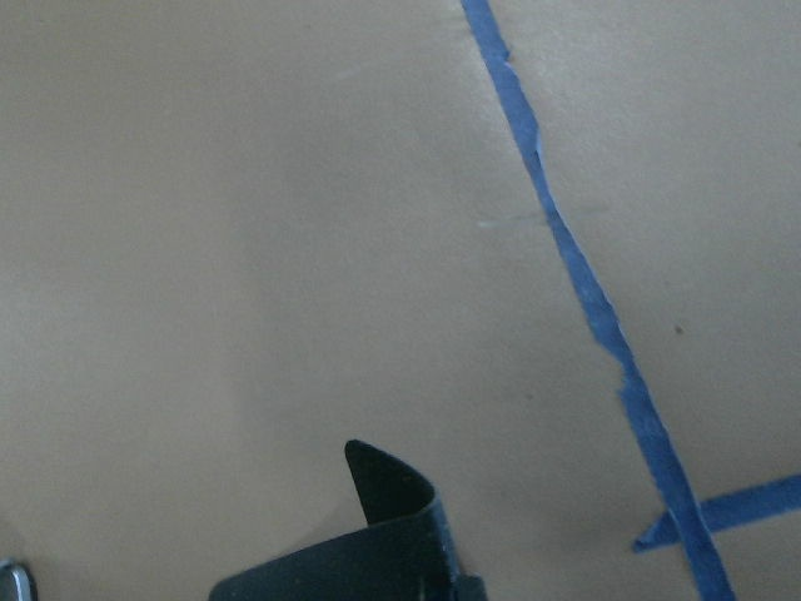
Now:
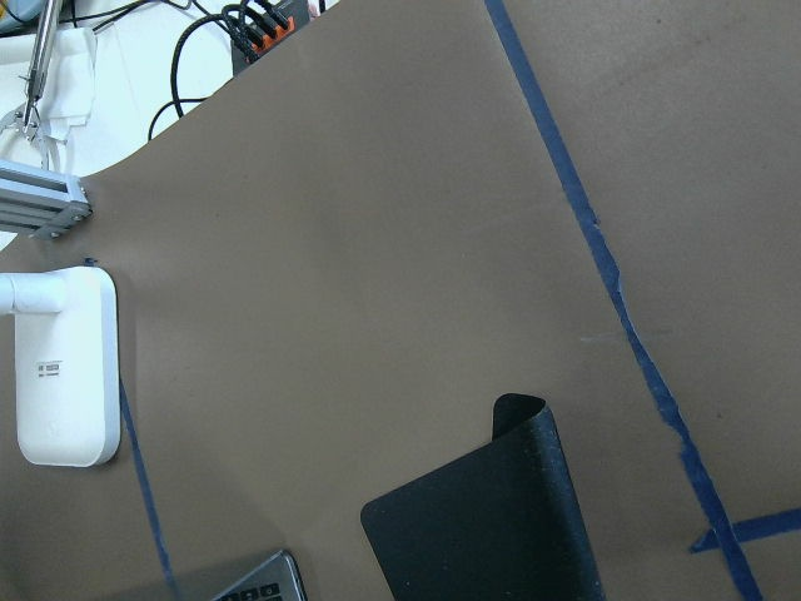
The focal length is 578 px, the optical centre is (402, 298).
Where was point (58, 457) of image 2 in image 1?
out of view
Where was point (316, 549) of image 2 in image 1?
[65, 561]
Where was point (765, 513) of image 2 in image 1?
[750, 482]
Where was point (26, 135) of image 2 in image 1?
out of view
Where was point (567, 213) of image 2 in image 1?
[469, 49]
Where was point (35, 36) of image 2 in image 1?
out of view
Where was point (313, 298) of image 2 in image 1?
[107, 184]
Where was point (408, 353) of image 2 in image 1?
[232, 257]
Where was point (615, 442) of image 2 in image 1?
[523, 377]
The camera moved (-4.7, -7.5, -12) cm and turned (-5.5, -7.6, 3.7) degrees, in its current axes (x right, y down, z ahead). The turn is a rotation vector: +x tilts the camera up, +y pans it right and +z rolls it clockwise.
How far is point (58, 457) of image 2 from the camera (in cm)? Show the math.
Same point in image 1: out of view, so can't triangulate
Depth by eye: about 50.2 cm
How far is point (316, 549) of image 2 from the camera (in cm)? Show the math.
Same point in image 1: (65, 561)
Lens distortion: small
Corrected for the turn = (65, 561) rotated by (5.5, 7.6, -3.7) degrees = (185, 500)
Shift in x = 185 - 316 = -131 px
Pixels from centre = 185 - 402 = -217 px
Depth = (focal length * move right - pixels from centre * move ahead) / shift = (578 * (-4.7) - (-217) * (-12)) / (-131) = (-2716.6 - 2604) / (-131) = -5320.6 / (-131) = 40.6 cm
